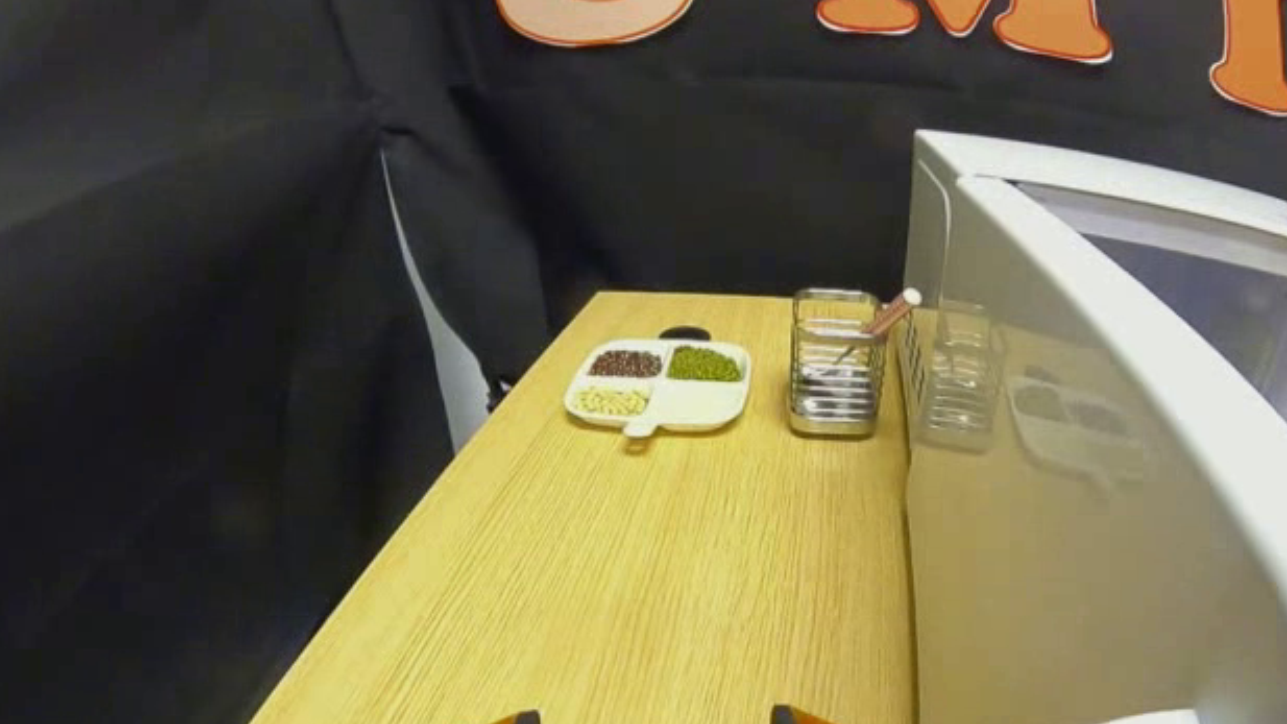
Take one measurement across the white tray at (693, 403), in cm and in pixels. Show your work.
Real span ≈ 16.0 cm
Opposite edges: (568, 389), (747, 389)
Apparent span = 747 - 568 = 179 px
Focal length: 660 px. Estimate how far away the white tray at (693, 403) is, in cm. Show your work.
Depth = focal length * real span / apparent span = 660 * 16.0 / 179 = 59.0 cm
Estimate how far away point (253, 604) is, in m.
0.751
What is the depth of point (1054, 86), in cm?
58.1
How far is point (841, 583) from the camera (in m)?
0.387
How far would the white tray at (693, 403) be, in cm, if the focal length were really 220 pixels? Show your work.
Depth = focal length * real span / apparent span = 220 * 16.0 / 179 = 19.7 cm
